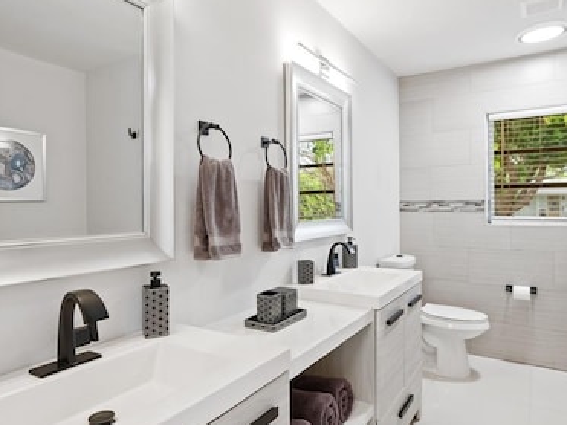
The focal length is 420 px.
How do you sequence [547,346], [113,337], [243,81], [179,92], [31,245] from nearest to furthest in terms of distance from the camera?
[31,245]
[113,337]
[179,92]
[243,81]
[547,346]

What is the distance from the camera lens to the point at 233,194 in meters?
1.61

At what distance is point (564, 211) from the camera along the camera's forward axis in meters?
3.14

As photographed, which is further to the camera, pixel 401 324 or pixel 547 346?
pixel 547 346

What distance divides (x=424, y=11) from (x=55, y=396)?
269 cm

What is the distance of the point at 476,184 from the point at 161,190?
2811 millimetres

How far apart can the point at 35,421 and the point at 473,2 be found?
9.26 ft

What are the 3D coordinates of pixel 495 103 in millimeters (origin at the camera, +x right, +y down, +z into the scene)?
(1678, -855, 3356)

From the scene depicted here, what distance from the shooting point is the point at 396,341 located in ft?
6.46

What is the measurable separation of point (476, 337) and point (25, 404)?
120 inches

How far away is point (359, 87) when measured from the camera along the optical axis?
295 centimetres

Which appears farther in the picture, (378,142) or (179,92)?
(378,142)

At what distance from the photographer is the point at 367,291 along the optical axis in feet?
6.50

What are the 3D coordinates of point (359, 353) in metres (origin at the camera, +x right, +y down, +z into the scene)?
(0.33, 0.61, 1.75)

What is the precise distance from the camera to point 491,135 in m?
3.41

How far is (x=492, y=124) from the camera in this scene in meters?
3.41

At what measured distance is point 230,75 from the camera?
5.76ft

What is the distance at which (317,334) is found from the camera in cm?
143

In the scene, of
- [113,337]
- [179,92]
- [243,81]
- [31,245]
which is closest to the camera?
[31,245]

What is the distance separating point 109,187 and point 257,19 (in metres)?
1.12

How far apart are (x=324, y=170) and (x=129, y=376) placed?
163 cm

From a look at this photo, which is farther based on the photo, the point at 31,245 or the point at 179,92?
the point at 179,92

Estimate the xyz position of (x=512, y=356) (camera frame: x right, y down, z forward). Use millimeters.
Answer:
(1817, 1152, 3263)
